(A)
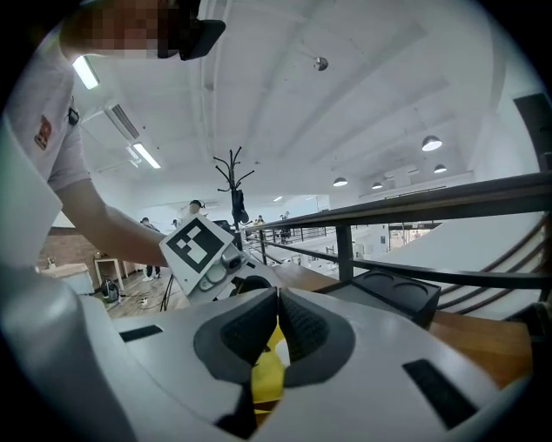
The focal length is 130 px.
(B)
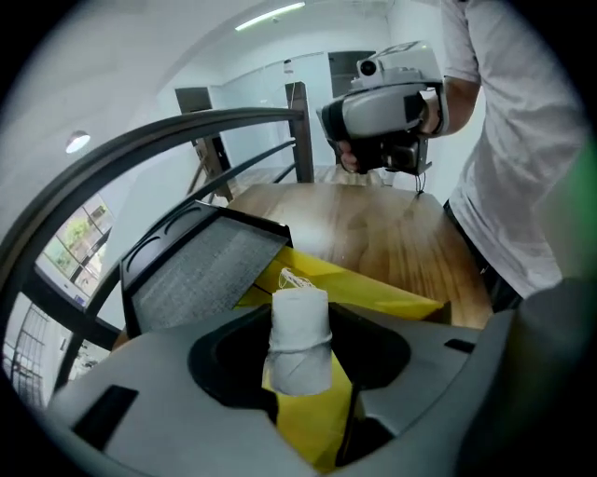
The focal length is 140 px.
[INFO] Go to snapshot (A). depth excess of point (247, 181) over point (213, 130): 2.27 m
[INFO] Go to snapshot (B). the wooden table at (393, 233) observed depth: 0.24 m
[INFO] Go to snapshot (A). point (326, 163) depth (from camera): 5.76 m
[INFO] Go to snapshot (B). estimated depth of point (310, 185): 0.42 m
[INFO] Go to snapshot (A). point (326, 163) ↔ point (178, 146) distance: 6.08 m
